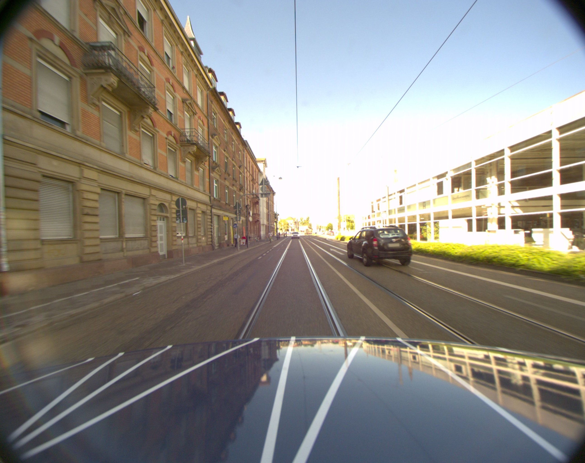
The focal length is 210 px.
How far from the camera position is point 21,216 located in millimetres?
5663

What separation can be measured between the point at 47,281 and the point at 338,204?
134 feet

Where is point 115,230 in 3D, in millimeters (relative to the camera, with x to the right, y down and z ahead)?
(-7704, -162, 8895)

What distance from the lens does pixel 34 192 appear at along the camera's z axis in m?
5.91

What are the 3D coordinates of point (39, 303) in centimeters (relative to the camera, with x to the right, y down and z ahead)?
(-647, 178, 522)

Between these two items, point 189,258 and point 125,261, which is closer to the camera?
point 125,261

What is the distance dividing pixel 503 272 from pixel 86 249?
14808 mm

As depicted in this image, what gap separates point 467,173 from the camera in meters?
17.4

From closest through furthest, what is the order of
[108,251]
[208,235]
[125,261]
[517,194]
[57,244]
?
[57,244]
[108,251]
[125,261]
[517,194]
[208,235]

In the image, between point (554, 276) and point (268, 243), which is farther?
point (268, 243)

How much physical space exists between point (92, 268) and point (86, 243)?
93 centimetres

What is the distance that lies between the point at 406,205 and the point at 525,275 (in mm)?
17542

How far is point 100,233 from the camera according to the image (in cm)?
823

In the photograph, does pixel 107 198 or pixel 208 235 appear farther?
pixel 208 235

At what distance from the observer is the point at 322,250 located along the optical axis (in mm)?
16642

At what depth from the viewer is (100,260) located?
26.2ft

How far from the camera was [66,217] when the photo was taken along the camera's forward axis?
7.02 m

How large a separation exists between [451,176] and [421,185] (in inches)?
162

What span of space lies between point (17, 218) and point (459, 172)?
73.4 ft

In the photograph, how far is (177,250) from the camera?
13.0m

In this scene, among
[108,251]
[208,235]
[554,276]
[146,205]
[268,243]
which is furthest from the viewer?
[268,243]

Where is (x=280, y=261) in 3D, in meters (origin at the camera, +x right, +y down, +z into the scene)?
(-0.73, 1.57, 11.49)

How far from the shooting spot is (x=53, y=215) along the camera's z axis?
21.7 feet
